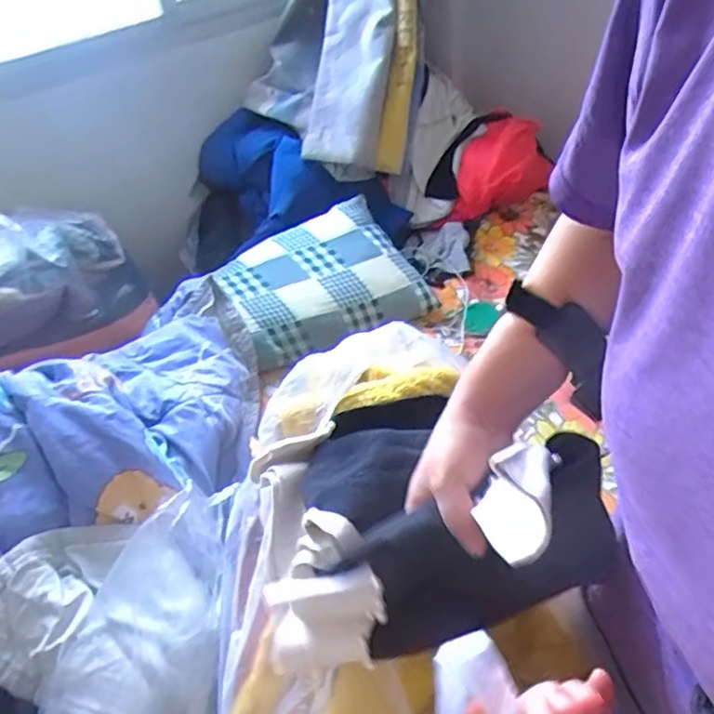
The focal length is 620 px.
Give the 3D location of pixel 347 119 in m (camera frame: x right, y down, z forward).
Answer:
(-0.019, -0.470, 1.225)

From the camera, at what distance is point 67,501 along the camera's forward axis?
72.4 cm

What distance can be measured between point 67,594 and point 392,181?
3.167ft

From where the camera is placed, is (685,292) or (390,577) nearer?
(685,292)

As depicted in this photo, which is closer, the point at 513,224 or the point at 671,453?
the point at 671,453

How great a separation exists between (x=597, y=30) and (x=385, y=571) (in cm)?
168.4

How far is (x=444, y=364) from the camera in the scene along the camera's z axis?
65.3 centimetres

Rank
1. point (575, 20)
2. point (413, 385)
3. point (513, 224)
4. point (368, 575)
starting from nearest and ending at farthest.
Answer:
point (368, 575) → point (413, 385) → point (513, 224) → point (575, 20)

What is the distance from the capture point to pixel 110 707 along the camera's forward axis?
0.609 meters

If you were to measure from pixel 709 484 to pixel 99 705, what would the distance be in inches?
24.27

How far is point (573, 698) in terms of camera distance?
312 millimetres

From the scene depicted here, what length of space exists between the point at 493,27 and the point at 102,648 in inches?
56.08

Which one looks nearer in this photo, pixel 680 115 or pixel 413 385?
pixel 680 115

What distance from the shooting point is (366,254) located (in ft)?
3.963

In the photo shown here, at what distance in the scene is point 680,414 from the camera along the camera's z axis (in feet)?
0.766

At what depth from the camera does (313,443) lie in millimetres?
589

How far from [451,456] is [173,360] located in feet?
2.103

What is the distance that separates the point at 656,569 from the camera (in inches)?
10.63

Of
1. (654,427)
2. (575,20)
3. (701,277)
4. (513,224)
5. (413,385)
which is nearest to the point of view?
(701,277)

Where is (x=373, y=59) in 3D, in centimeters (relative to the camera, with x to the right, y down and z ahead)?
(3.1, -57.1, 118.7)

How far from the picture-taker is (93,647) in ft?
2.081

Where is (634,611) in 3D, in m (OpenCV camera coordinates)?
(0.199, 0.182, 0.444)

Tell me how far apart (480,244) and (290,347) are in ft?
1.585
